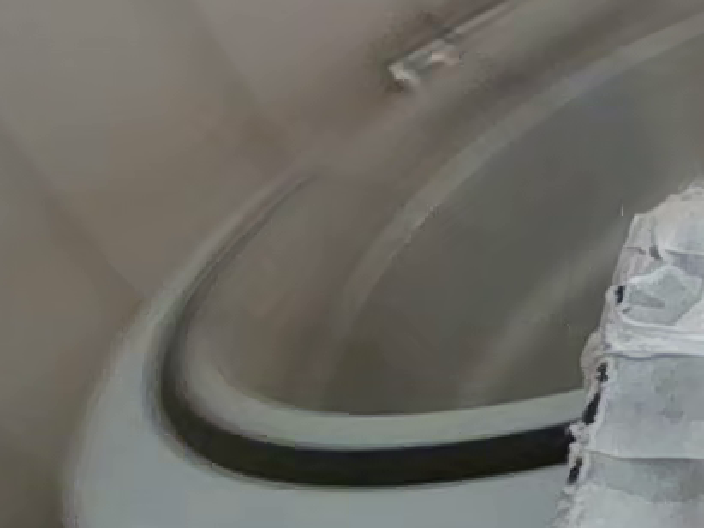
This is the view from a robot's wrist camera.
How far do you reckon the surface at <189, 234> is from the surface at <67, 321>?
5.6 cm

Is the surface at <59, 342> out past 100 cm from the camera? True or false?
False

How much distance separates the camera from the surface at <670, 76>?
39.6 cm

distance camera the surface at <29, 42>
41.3 cm

